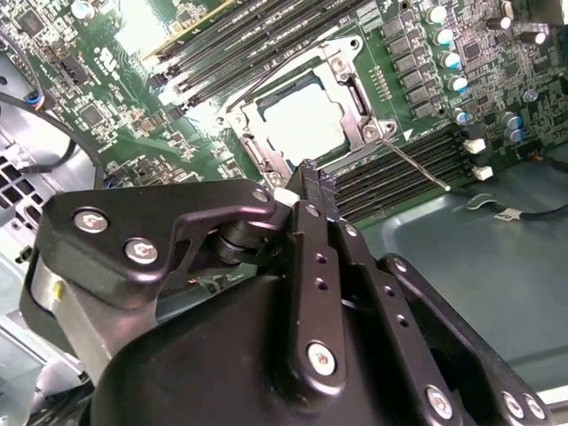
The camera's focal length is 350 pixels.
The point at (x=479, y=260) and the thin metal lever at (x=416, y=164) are 7.2 centimetres apart.
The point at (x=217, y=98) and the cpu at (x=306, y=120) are 5.7 centimetres apart.
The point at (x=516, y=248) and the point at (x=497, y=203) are 4.0 centimetres apart.
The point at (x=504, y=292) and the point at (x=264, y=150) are 15.6 centimetres apart.
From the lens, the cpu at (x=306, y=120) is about 21.8 centimetres away.
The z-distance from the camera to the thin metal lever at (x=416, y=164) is 22.9 centimetres.
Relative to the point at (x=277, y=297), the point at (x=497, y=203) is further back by 13.5 centimetres.
